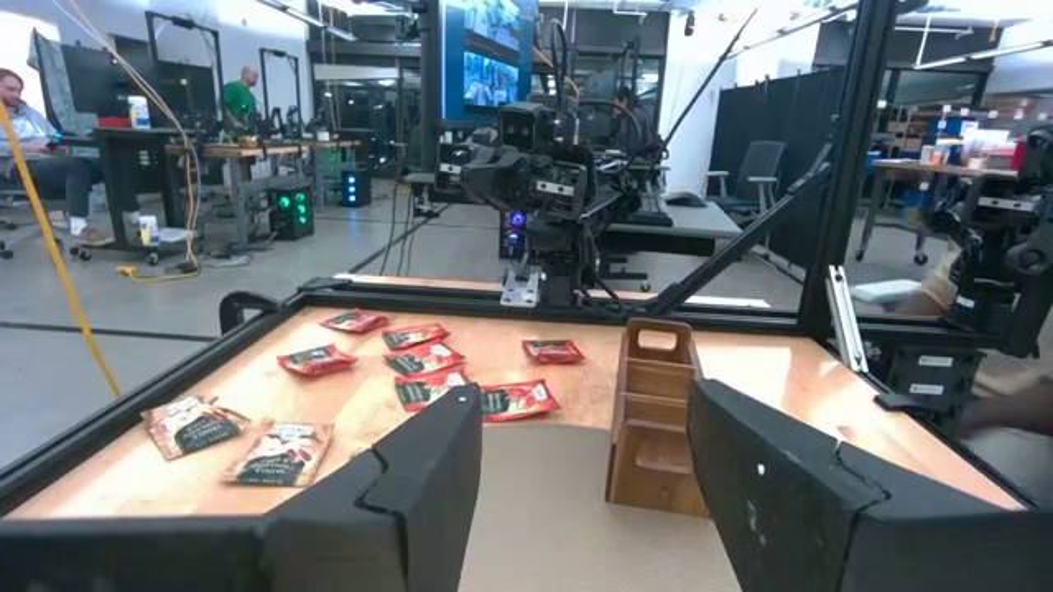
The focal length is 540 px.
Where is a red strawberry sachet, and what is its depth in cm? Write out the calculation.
Pixel: (418, 388)
Edge pixels: (398, 395), (468, 381)
Apparent size = √((468 − 398)² + (395 − 381)²) = 71 px
Actual size ≈ 7.4 cm
Depth = focal length × actual size ÷ apparent size = 540 × 7.4 ÷ 71 = 56.3 cm
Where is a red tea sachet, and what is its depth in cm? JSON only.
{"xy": [520, 400], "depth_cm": 51.9}
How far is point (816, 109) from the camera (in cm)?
335.2
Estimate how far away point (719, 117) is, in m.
4.177
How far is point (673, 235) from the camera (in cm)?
116.8
